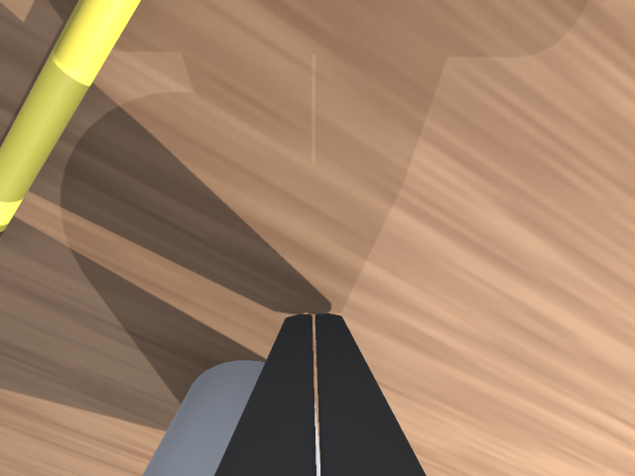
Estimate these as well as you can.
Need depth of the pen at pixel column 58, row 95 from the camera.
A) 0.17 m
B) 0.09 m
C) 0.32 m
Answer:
B
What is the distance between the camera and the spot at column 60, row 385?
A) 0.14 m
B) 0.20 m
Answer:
A
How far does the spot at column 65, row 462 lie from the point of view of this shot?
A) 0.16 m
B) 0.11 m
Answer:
A
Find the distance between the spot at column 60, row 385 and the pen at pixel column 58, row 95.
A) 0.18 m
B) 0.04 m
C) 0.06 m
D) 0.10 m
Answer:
D
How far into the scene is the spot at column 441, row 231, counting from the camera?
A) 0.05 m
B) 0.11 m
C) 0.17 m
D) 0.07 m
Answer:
B
